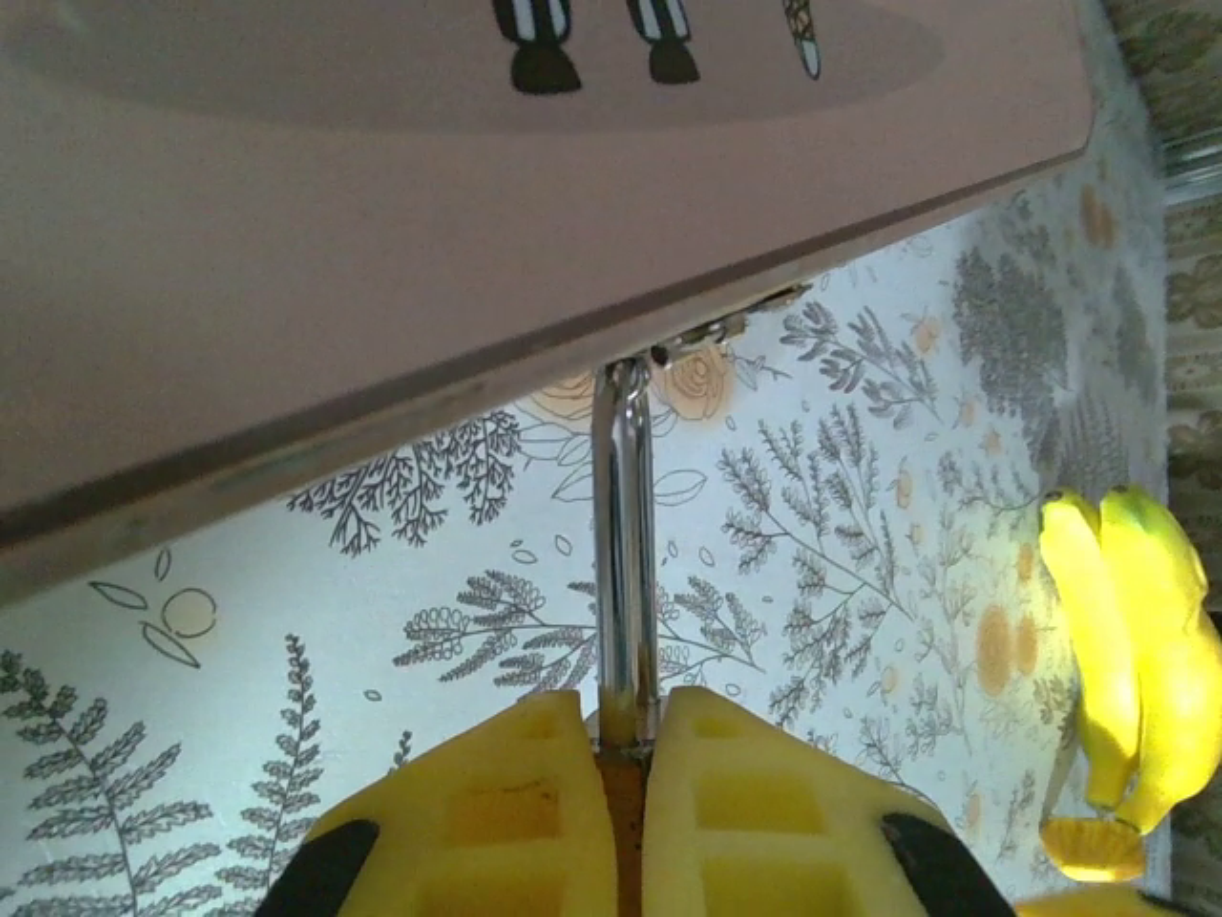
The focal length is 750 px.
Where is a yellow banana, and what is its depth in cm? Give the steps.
Location: (1110, 715)
Edge pixels: (1066, 489), (1123, 793)
Size in pixels = √((1123 - 1066)² + (793 - 489)²) = 309 px
Actual size ≈ 15.2 cm
Distance = focal length × actual size / size in pixels = 750 × 15.2 / 309 = 36.9 cm
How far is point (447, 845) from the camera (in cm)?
6.1
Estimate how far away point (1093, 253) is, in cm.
46.4
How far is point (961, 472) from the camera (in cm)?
30.7
